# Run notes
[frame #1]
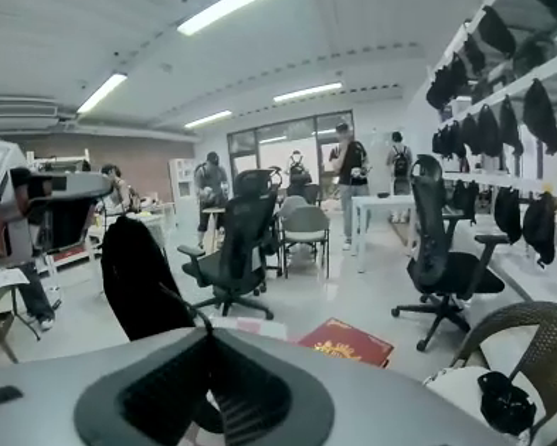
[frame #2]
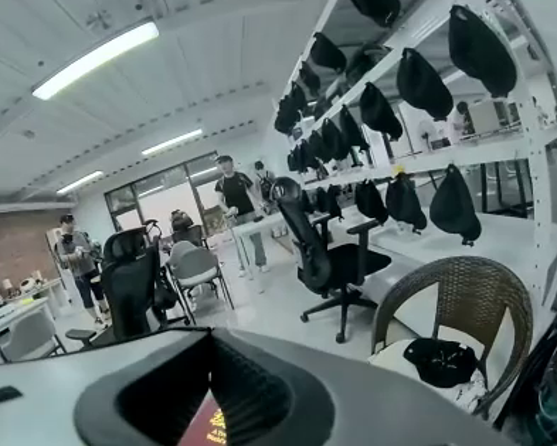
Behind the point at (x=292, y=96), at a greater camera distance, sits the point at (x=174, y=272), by 0.3 metres.
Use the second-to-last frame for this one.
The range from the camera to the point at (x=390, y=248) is 3.1 metres.
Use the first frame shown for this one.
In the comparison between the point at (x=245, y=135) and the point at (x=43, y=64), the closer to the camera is the point at (x=43, y=64).
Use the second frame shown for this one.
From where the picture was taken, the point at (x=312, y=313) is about 1.7 metres away.
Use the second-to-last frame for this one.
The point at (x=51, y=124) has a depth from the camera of 2.1 metres.
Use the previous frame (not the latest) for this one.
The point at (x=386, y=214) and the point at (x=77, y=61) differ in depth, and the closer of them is the point at (x=77, y=61).
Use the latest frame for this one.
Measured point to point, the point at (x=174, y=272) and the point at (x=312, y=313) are 1.3 metres apart.
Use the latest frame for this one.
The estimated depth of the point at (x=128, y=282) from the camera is 0.9 metres.
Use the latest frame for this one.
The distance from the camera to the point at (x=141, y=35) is 1.1 metres.
